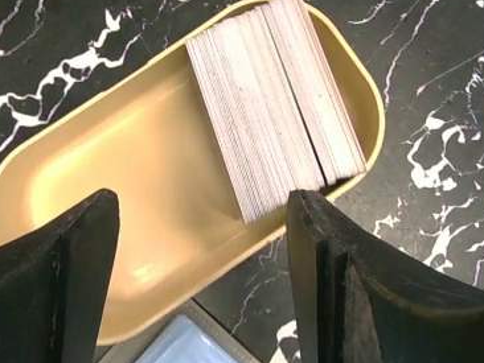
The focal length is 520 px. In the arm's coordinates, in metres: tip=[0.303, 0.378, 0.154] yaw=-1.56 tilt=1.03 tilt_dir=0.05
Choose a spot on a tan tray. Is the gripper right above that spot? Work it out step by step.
Tan tray: pixel (142, 141)
Where the gripper would land: (224, 207)
Gap right in the image ≈ -0.043 m
Gap up in the image ≈ 0.034 m
Image right, in the arm's axes = (cos(yaw), sin(yaw)) = (cos(-1.56), sin(-1.56)) = (0.011, -1.000)
Image up, in the arm's axes = (-sin(yaw), cos(yaw)) = (1.000, 0.011)
Move = gap right · image right + gap up · image up = -0.043 · (0.011, -1.000) + 0.034 · (1.000, 0.011) = (0.034, 0.043) m
Goal = tip + move = (0.303, 0.378) + (0.034, 0.043) = (0.337, 0.421) m
Distance to move = √(0.034² + 0.043²) = 0.055 m
Lined up (within 0.02 m)? 0.055 ≥ 0.02, so no
